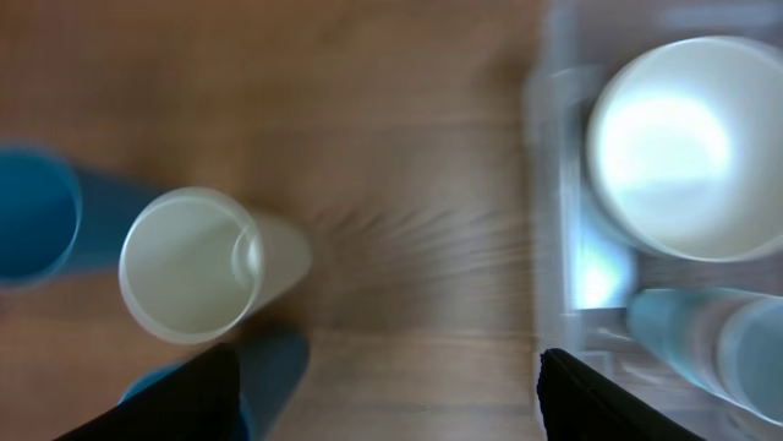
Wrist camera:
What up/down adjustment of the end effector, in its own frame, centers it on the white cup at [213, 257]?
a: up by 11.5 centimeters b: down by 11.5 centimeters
b
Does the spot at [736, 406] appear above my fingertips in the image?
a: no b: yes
a
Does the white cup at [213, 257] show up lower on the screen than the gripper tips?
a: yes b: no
b
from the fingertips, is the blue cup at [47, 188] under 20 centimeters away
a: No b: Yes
a
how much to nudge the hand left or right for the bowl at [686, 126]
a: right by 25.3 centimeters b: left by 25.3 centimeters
a
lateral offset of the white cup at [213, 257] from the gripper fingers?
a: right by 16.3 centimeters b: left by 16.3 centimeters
b
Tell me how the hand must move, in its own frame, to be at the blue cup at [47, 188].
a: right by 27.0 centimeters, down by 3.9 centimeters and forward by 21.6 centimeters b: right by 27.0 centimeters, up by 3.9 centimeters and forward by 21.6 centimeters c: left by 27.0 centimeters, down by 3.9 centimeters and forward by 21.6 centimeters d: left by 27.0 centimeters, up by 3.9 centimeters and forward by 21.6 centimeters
c
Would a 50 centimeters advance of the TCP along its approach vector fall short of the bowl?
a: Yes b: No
b
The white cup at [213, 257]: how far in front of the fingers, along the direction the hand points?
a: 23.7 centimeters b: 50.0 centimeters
a
